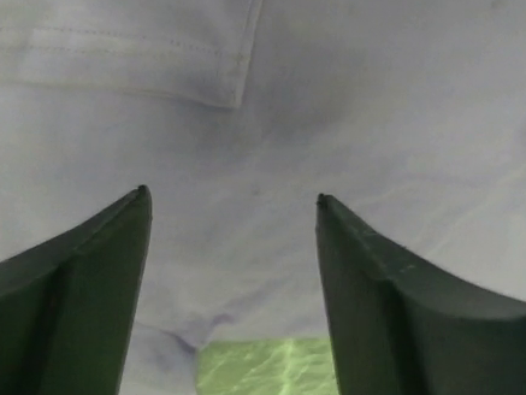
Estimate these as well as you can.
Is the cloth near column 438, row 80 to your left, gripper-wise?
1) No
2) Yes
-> 1) No
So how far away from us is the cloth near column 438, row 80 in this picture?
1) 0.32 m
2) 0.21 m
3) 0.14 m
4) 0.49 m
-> 2) 0.21 m
